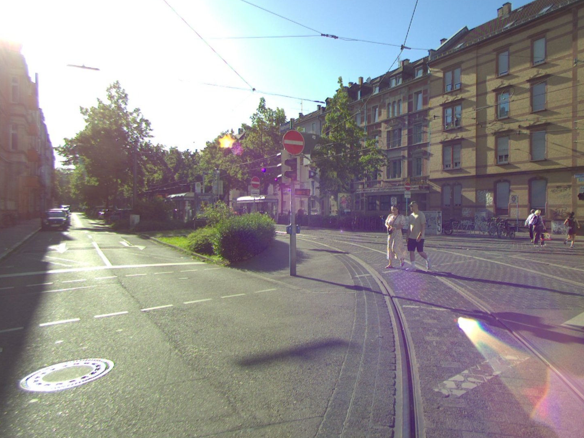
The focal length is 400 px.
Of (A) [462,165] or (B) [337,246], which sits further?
(A) [462,165]

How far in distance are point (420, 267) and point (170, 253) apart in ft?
27.9

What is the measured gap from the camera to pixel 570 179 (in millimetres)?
29042

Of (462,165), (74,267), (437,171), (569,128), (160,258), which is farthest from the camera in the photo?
(437,171)

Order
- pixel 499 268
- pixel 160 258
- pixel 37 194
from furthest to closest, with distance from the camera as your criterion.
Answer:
pixel 37 194, pixel 160 258, pixel 499 268

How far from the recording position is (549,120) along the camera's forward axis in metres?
30.2

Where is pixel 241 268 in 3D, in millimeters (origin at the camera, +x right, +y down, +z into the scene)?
(-1212, 1161, 9948)

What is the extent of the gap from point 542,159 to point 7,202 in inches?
1689

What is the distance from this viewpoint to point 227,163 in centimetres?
4652

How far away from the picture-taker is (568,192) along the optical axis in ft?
95.7

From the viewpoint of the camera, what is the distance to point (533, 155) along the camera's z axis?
104 ft

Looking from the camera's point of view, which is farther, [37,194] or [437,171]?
[37,194]

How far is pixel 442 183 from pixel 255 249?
30.2m

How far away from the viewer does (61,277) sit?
29.5 ft

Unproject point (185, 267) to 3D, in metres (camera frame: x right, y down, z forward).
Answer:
(-2.64, 1.17, 10.29)

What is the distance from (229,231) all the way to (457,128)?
105ft

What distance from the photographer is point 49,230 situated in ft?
87.7

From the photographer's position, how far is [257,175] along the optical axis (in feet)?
67.9

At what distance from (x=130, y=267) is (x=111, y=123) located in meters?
43.6

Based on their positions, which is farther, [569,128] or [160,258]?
[569,128]

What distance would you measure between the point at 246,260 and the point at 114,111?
146 feet

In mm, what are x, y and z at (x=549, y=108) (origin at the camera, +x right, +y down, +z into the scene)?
(20224, -8316, 30310)

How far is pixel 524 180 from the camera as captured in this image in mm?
32256
